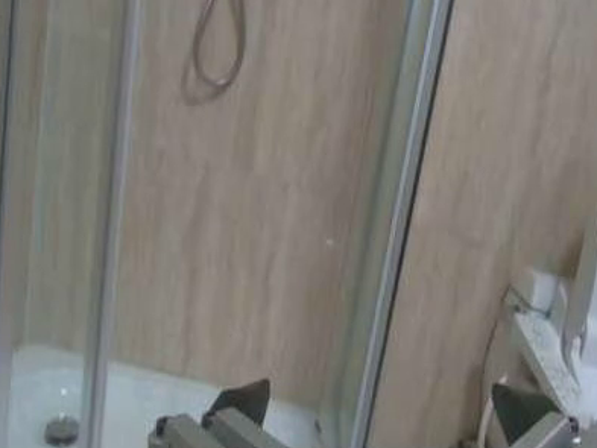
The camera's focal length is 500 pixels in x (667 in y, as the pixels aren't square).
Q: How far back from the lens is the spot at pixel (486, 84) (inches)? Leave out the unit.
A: 50.1
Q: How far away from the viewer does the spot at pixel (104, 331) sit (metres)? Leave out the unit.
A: 0.615
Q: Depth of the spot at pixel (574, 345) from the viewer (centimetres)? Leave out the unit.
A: 103.4
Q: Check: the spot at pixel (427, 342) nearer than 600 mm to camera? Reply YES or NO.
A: NO
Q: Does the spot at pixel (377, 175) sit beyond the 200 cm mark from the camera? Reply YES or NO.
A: NO
